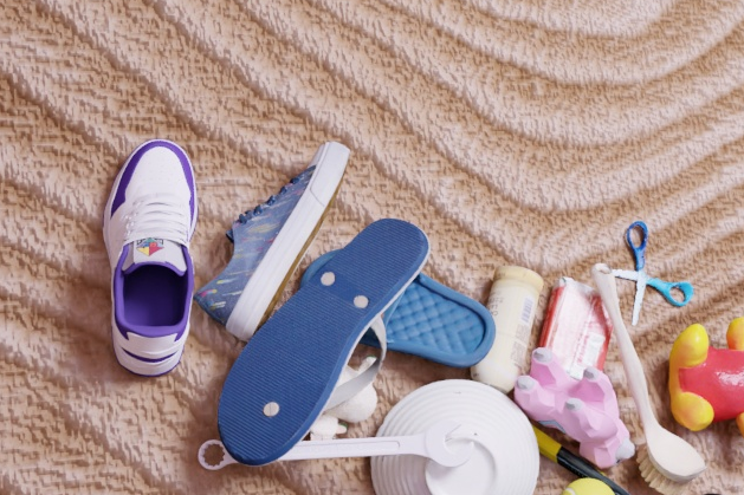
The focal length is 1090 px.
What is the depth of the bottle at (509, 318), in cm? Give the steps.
Opposite edges: (523, 266), (492, 387)
True size across the view ≈ 13.6 cm
Size in pixels = √((523 - 492)² + (387 - 266)²) = 125 px
Distance = focal length × true size / size in pixels = 1090 × 13.6 / 125 = 118.6 cm
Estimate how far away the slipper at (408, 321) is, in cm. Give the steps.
Opposite edges: (301, 281), (495, 336)
True size across the view ≈ 21.2 cm
Size in pixels = √((495 - 301)² + (336 - 281)²) = 202 px
Distance = focal length × true size / size in pixels = 1090 × 21.2 / 202 = 114.4 cm
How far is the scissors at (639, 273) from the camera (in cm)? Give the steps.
Opposite edges: (639, 220), (673, 306)
True size across the view ≈ 11.0 cm
Size in pixels = √((673 - 639)² + (306 - 220)²) = 92 px
Distance = focal length × true size / size in pixels = 1090 × 11.0 / 92 = 130.3 cm
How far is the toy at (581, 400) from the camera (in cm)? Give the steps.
Opposite edges: (520, 375), (632, 456)
True size across the view ≈ 14.9 cm
Size in pixels = √((632 - 520)² + (456 - 375)²) = 138 px
Distance = focal length × true size / size in pixels = 1090 × 14.9 / 138 = 117.7 cm
